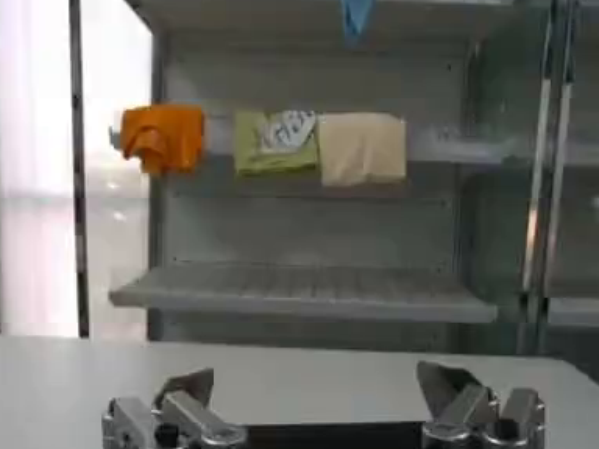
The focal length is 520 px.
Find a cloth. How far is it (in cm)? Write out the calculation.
Position in the image: (361, 137)
Endpoints: (320, 150), (404, 150)
Apparent span = 404 − 320 = 84 px
Physical span ≈ 18.6 cm
Distance from the camera = focal length × physical span / apparent span = 520 × 18.6 / 84 = 115.1 cm
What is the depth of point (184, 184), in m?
1.547
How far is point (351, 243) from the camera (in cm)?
155.3
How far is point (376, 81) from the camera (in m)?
1.505
